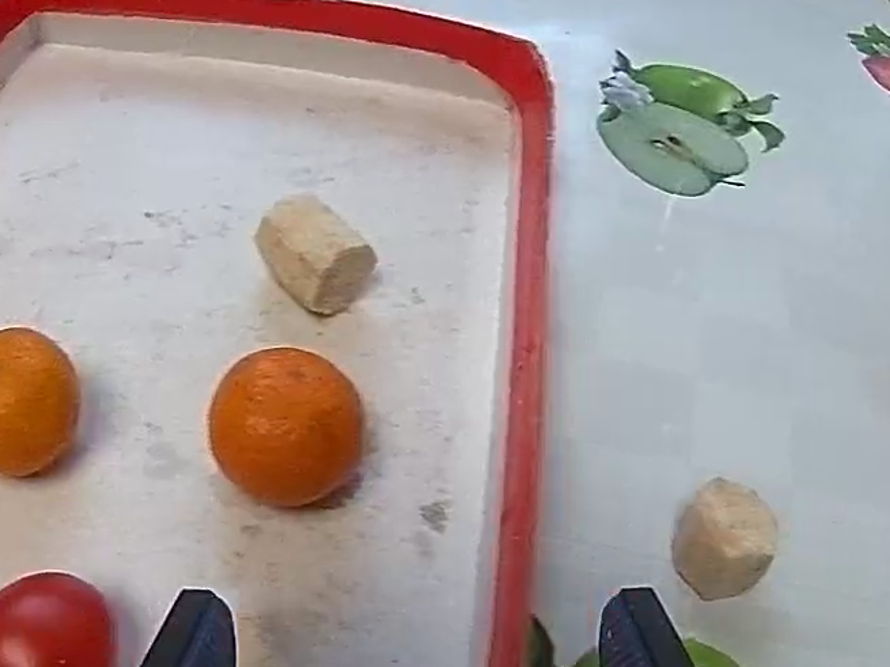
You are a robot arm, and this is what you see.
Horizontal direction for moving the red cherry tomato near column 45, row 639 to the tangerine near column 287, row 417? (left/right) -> Right.
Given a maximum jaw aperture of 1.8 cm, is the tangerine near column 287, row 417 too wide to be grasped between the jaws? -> Yes.
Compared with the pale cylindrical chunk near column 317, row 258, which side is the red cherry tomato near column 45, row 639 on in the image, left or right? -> Left.
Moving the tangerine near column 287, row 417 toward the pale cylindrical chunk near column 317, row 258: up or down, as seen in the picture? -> Up.
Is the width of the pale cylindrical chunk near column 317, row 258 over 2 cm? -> Yes.
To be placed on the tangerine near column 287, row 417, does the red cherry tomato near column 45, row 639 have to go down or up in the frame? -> Up.
